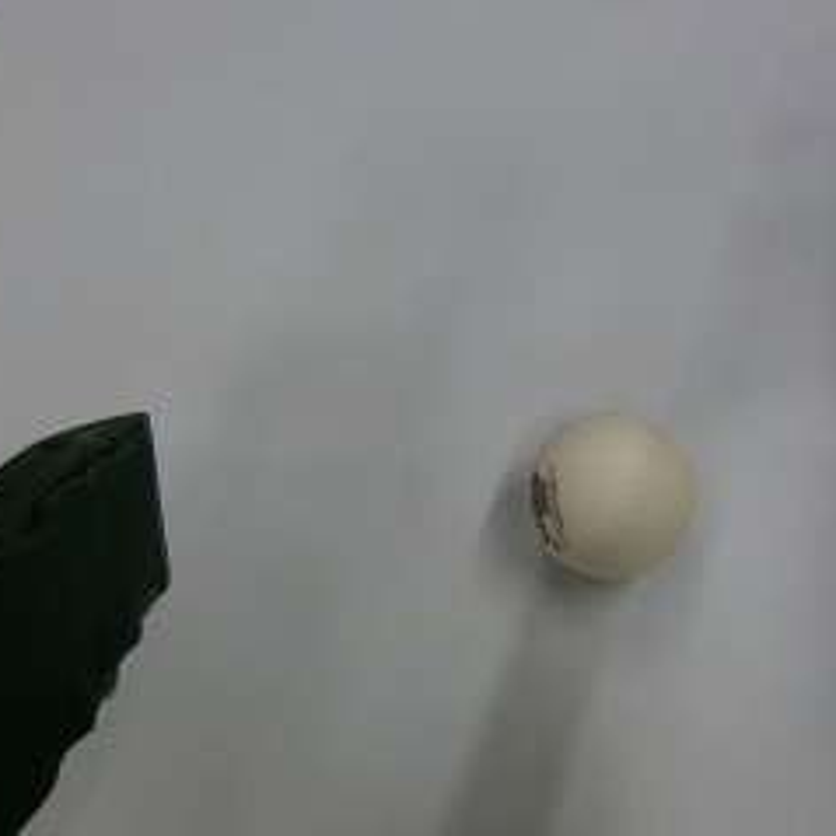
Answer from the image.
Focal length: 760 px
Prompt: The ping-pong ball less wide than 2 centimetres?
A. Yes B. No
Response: B

